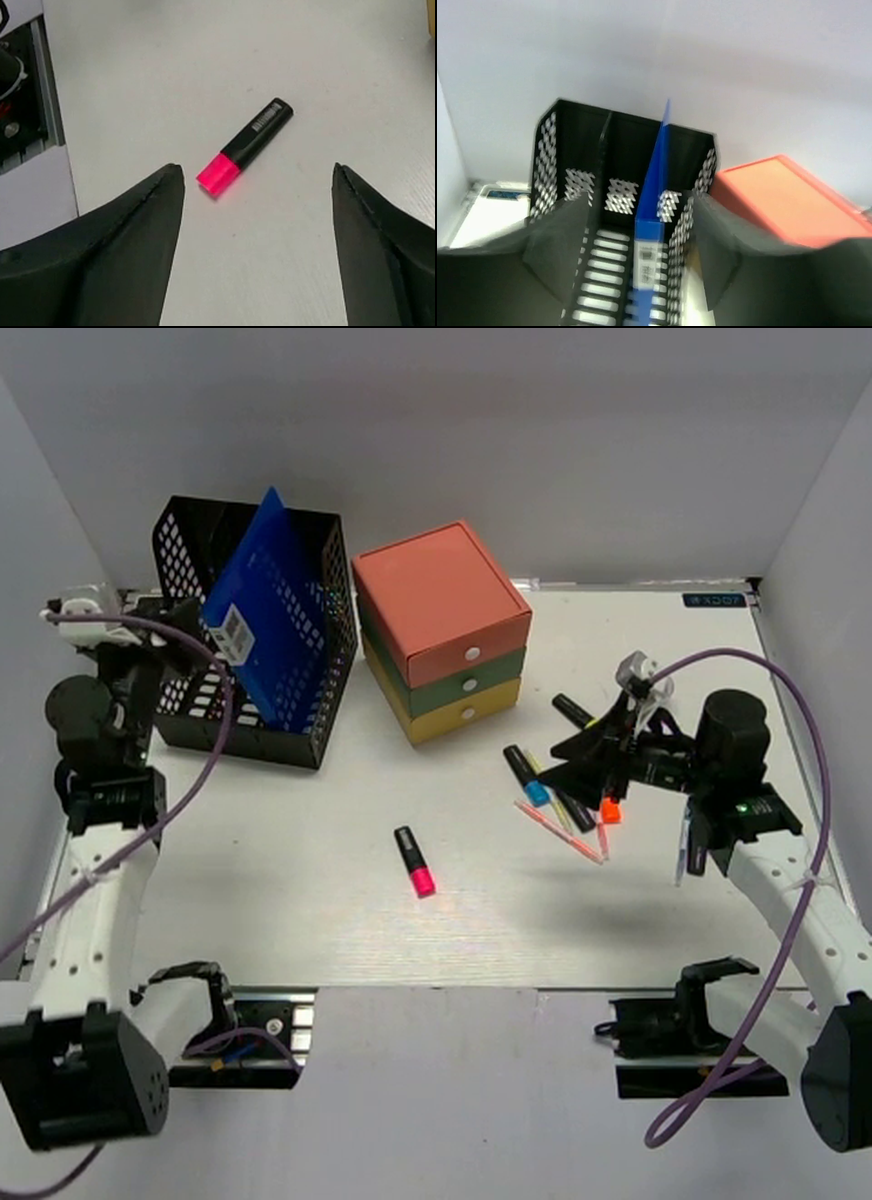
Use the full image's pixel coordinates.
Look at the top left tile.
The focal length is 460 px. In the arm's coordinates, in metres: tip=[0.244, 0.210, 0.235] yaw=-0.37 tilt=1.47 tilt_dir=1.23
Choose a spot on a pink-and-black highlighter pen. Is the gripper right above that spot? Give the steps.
Pink-and-black highlighter pen: at (244, 146)
Spot straight below the gripper: (356, 310)
Gap right in the image ≈ -0.084 m
Gap up in the image ≈ 0.138 m
Image right, in the arm's axes = (cos(yaw), sin(yaw)) = (cos(-0.37), sin(-0.37)) = (0.932, -0.362)
Image up, in the arm's axes = (-sin(yaw), cos(yaw)) = (0.362, 0.932)
Move = gap right × image right + gap up × image up = -0.084 × (0.932, -0.362) + 0.138 × (0.362, 0.932) = (-0.028, 0.159) m
Goal = tip + move = (0.244, 0.210) + (-0.028, 0.159) = (0.216, 0.369) m
Distance to move = √((-0.028)² + 0.159²) = 0.161 m
Lined up (within 0.02 m)? 0.161 ≥ 0.02, so no
